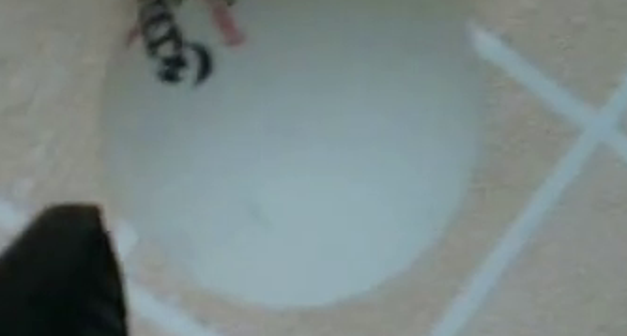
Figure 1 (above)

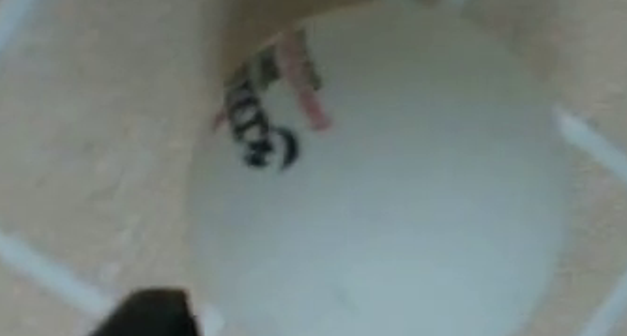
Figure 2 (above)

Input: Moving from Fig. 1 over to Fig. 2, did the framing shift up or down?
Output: up
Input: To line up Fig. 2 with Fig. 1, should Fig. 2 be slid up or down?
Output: up
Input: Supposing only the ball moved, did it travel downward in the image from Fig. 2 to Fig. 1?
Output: no
